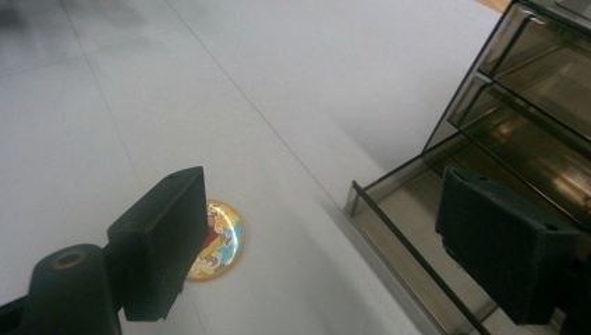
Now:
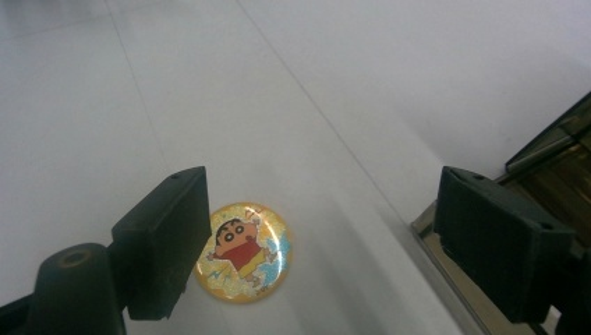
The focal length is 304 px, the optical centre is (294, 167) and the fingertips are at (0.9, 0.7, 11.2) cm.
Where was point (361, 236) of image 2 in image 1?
[304, 220]
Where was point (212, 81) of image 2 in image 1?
[176, 106]
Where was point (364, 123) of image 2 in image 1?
[306, 131]
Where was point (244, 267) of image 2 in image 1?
[204, 250]
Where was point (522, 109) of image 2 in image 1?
[436, 112]
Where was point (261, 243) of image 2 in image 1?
[218, 230]
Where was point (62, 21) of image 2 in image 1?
[39, 63]
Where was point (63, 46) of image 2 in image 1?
[41, 84]
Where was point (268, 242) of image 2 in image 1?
[224, 229]
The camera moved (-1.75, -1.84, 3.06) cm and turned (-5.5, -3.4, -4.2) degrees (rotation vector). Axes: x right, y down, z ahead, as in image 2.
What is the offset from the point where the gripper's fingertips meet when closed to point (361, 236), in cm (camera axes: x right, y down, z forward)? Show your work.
Match in image 1: (304, 220)
Lens distortion: small
With the camera's turn undone = (304, 220) rotated by (5.5, 3.4, 4.2) degrees = (319, 192)
Disparity in y = 192 − 236 = -44 px
Pixels from centre = 192 − 167 = 25 px
Depth = (focal length × move down − pixels from centre × move ahead) / disparity = (304 × (-1.84) − 25 × 3.06) / (-44) = (-559.36 − 76.5) / (-44) = -635.86 / (-44) = 14.5 cm
Right of the camera = (x − centre x) × depth / focal length = (361 − 294) × 14.5 / 304 = 3.2 cm
Down from the camera = (y − centre y) × depth / focal length = (236 − 167) × 14.5 / 304 = 3.3 cm
Offset = (right, down, depth) − fingertips = (3.2, 3.3, 14.5) − (0.9, 0.7, 11.2) = (2.3, 2.6, 3.3) cm
Would closing now pinch that exact spot? no
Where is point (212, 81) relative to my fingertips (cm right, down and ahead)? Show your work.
Match in image 1: (176, 106)
Lens distortion: small
With the camera's turn undone = (176, 106) rotated by (5.5, 3.4, 4.2) degrees = (199, 69)
Disparity in x = 199 − 212 = -13 px
Pixels from centre = 199 − 294 = -95 px
Depth = (focal length × move right − pixels from centre × move ahead) / disparity = (304 × (-1.75) − (-95) × 3.06) / (-13) = (-532 − (-290.7)) / (-13) = -241.3 / (-13) = 18.6 cm
Right of the camera = (x − centre x) × depth / focal length = (212 − 294) × 18.6 / 304 = -5.0 cm
Down from the camera = (y − centre y) × depth / focal length = (81 − 167) × 18.6 / 304 = -5.3 cm
Offset = (right, down, depth) − fingertips = (-5.0, -5.3, 18.6) − (0.9, 0.7, 11.2) = (-5.9, -6.0, 7.4) cm
Would closing now pinch that exact spot? no
